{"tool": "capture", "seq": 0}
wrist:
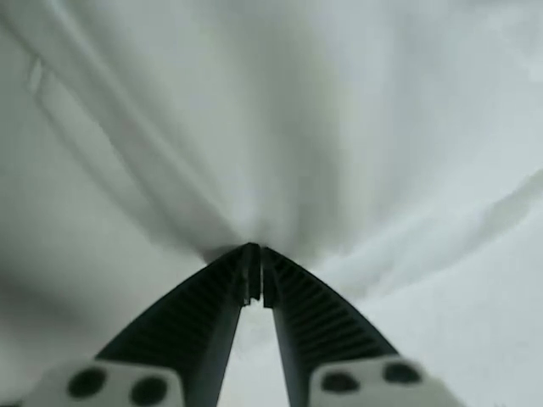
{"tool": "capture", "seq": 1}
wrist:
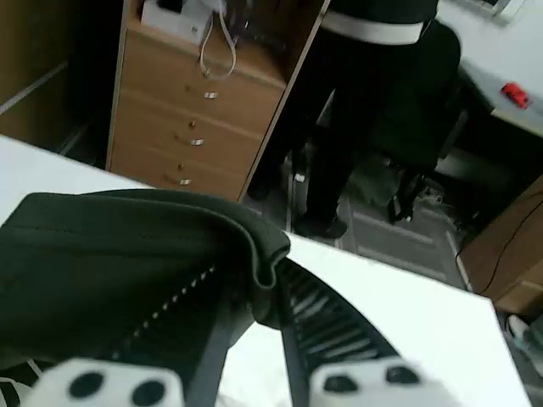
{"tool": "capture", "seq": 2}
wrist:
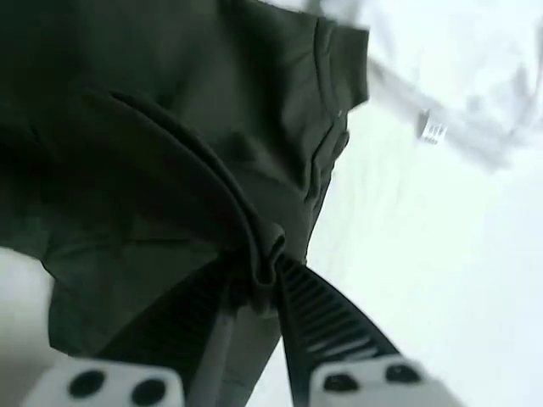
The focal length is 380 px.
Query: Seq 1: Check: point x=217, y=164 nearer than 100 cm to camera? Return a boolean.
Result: false
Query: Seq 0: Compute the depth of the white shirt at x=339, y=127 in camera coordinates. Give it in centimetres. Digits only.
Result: 11.4
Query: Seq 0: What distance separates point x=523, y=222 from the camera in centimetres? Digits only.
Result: 12.4
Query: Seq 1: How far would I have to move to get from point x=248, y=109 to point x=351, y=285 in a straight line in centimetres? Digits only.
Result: 94.9
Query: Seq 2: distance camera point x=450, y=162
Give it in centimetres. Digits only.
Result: 23.9
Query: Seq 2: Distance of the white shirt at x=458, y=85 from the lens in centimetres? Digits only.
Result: 23.5
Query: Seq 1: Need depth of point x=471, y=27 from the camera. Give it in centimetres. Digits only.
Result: 207.6
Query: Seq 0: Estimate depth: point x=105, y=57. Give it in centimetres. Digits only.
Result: 10.7
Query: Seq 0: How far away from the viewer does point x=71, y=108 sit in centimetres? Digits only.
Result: 11.3
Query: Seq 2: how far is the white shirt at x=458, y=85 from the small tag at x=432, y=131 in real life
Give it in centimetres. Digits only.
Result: 3.2
